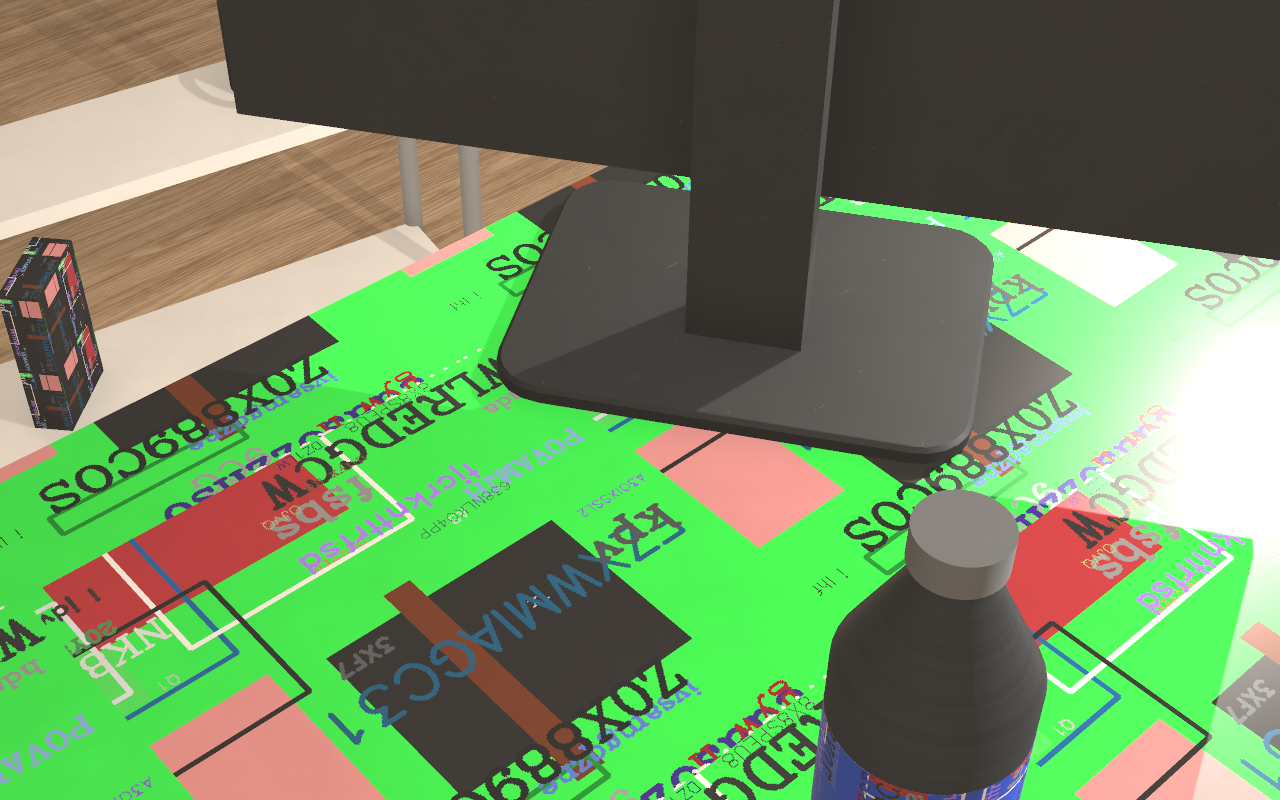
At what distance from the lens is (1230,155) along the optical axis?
752 millimetres

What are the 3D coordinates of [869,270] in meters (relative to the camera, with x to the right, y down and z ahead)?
(0.112, -0.063, 0.885)

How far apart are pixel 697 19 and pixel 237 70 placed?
0.768 feet

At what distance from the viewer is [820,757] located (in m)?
0.561

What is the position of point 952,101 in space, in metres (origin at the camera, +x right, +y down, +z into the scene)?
(0.132, -0.126, 0.765)

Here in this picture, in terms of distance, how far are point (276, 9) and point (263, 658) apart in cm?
29.5

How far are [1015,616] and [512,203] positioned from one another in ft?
5.394

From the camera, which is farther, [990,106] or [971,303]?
[971,303]

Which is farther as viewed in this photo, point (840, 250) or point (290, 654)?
point (840, 250)

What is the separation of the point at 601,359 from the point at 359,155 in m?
1.416

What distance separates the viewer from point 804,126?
0.758 meters

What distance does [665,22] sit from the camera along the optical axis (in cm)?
77.1

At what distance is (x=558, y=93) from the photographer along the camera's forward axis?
80.7cm

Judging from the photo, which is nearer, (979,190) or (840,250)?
(979,190)

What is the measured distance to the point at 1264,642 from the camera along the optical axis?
723mm

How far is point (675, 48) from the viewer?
0.778m

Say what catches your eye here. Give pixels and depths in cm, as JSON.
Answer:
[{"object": "bottle", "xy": [935, 669], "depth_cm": 50.7}]

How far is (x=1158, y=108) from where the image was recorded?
74.5cm
